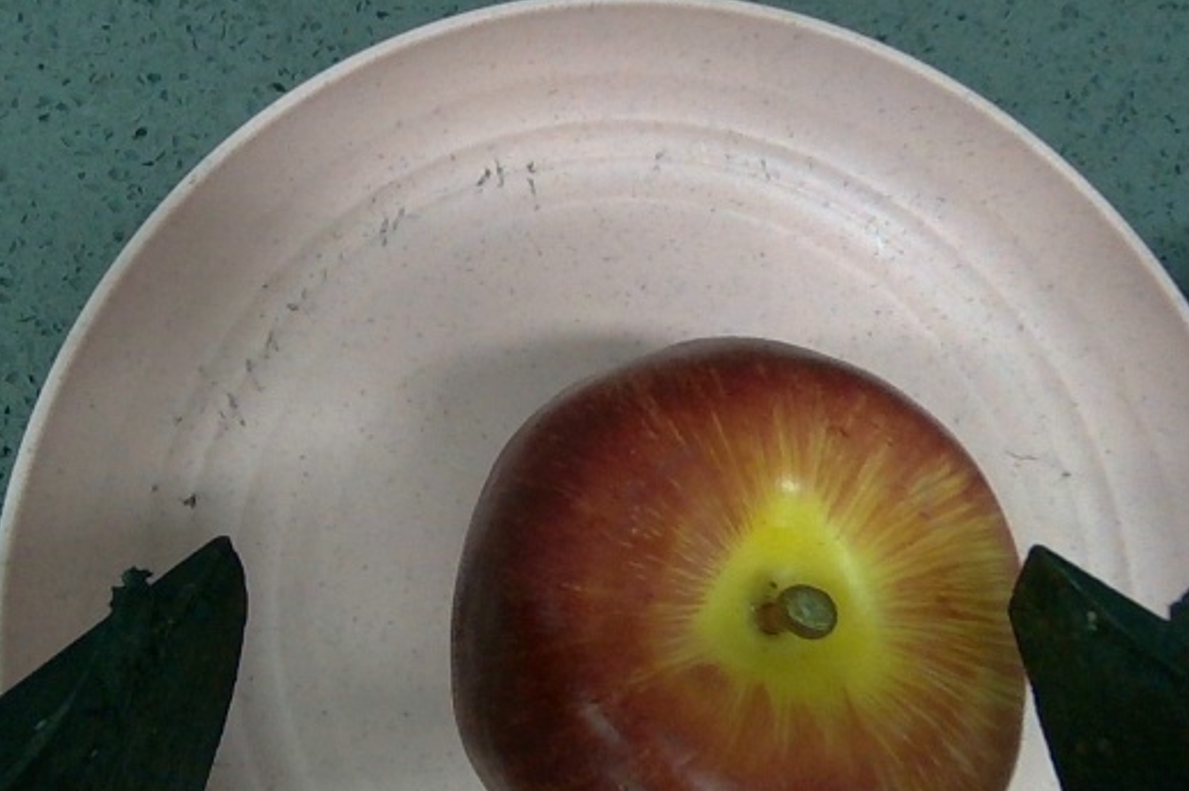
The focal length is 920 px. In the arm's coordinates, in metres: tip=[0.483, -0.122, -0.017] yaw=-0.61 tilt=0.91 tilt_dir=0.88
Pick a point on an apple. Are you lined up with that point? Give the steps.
Apple: pixel (743, 684)
Going straight down, the gripper lands at: (621, 582)
Gap right in the picture ≈ 0.014 m
Gap up in the picture ≈ -0.011 m
Picture right, in the arm's axes = (cos(yaw), sin(yaw)) = (cos(-0.61), sin(-0.61)) = (0.820, -0.573)
Picture up, in the arm's axes = (-sin(yaw), cos(yaw)) = (0.573, 0.820)
Move = gap right × picture right + gap up × picture up = 0.014 × (0.820, -0.573) + (-0.011) × (0.573, 0.820) = (0.005, -0.017) m
Target = tip + move = (0.483, -0.122) + (0.005, -0.017) = (0.488, -0.139) m
Distance to move = √(0.005² + (-0.017)²) = 0.018 m
Lined up (within 0.02 m)? 0.018 < 0.02, so yes
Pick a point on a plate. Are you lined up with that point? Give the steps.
Plate: pixel (532, 194)
Going straight down, the gripper lands at: (621, 582)
Gap right in the picture ≈ -0.006 m
Gap up in the picture ≈ 0.089 m
Picture right, in the arm's axes = (cos(yaw), sin(yaw)) = (cos(-0.61), sin(-0.61)) = (0.820, -0.573)
Picture up, in the arm's axes = (-sin(yaw), cos(yaw)) = (0.573, 0.820)
Move = gap right × picture right + gap up × picture up = -0.006 × (0.820, -0.573) + 0.089 × (0.573, 0.820) = (0.046, 0.076) m
Target = tip + move = (0.483, -0.122) + (0.046, 0.076) = (0.529, -0.046) m
Distance to move = √(0.046² + 0.076²) = 0.089 m
Lined up (within 0.02 m)? 0.089 ≥ 0.02, so no
